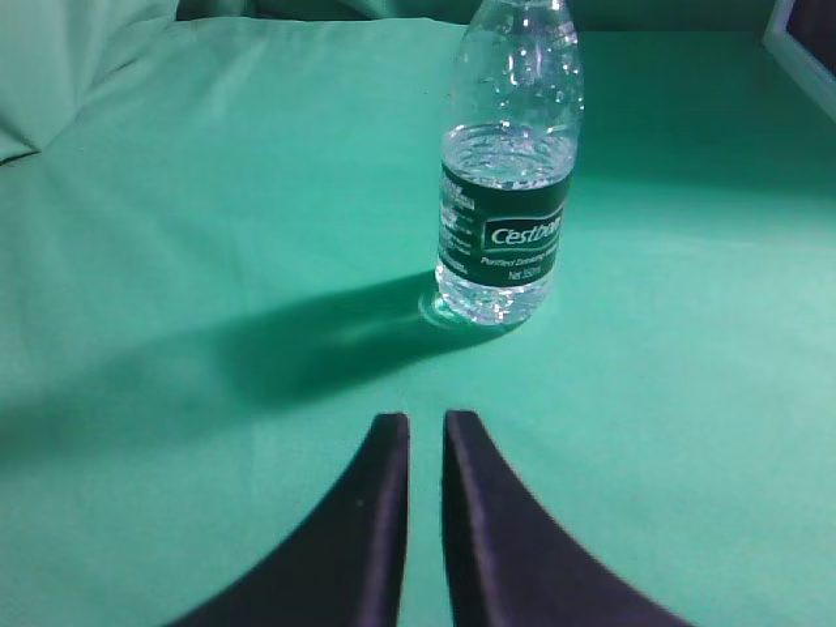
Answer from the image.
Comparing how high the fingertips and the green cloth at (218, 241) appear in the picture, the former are lower.
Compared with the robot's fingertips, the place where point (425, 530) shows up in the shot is lower.
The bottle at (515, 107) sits 0.172 m from the gripper's fingertips.
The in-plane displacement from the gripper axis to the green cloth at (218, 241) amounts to 0.124 m left and 0.037 m down.
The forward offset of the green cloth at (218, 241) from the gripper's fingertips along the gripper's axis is 0.270 m.
